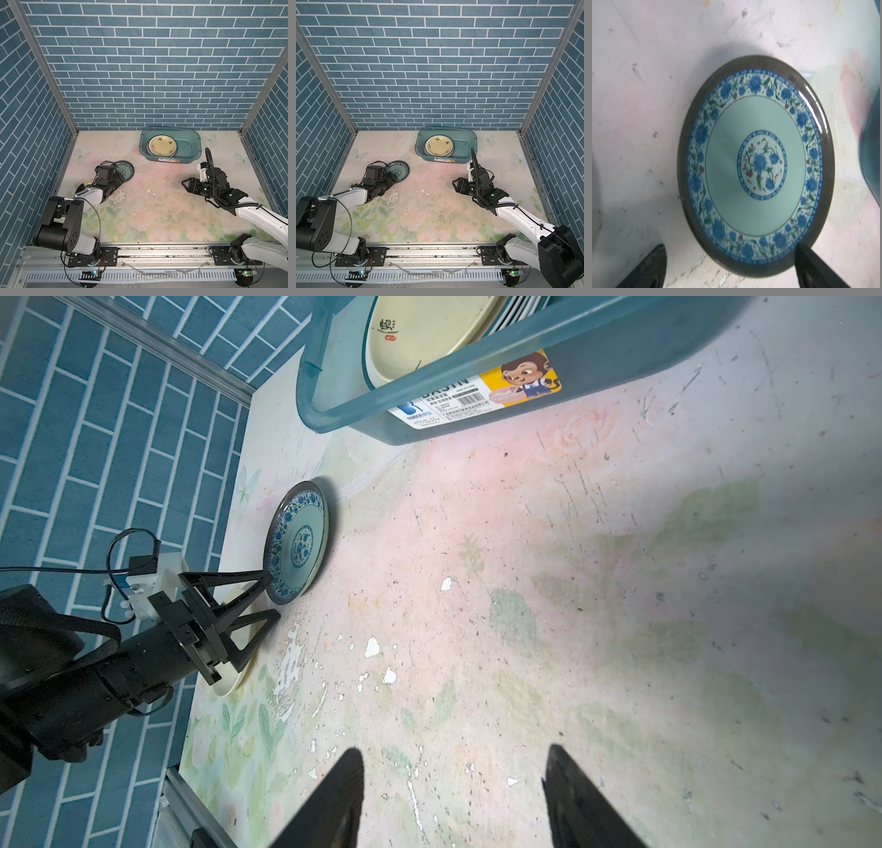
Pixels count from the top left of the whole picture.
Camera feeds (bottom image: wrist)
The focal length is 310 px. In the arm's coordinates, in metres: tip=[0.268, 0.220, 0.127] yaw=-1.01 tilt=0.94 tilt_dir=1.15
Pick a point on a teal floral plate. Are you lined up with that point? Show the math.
Teal floral plate: at (298, 542)
Spot straight below the gripper: (567, 719)
Gap right in the image ≈ -0.329 m
Gap up in the image ≈ 0.181 m
Image right, in the arm's axes = (cos(yaw), sin(yaw)) = (cos(-1.01), sin(-1.01)) = (0.532, -0.847)
Image up, in the arm's axes = (-sin(yaw), cos(yaw)) = (0.847, 0.532)
Move = gap right × image right + gap up × image up = -0.329 × (0.532, -0.847) + 0.181 × (0.847, 0.532) = (-0.022, 0.375) m
New position = tip + move = (0.268, 0.220) + (-0.022, 0.375) = (0.246, 0.595) m
Distance to move = √((-0.022)² + 0.375²) = 0.376 m
Lined up (within 0.02 m)? 0.376 ≥ 0.02, so no
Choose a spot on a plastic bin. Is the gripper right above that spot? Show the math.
Plastic bin: at (476, 367)
Spot straight below the gripper: (567, 719)
Gap right in the image ≈ -0.004 m
Gap up in the image ≈ 0.171 m
Image right, in the arm's axes = (cos(yaw), sin(yaw)) = (cos(-1.01), sin(-1.01)) = (0.532, -0.847)
Image up, in the arm's axes = (-sin(yaw), cos(yaw)) = (0.847, 0.532)
Move = gap right × image right + gap up × image up = -0.004 × (0.532, -0.847) + 0.171 × (0.847, 0.532) = (0.143, 0.094) m
New position = tip + move = (0.268, 0.220) + (0.143, 0.094) = (0.411, 0.314) m
Distance to move = √(0.143² + 0.094²) = 0.171 m
Lined up (within 0.02 m)? 0.171 ≥ 0.02, so no
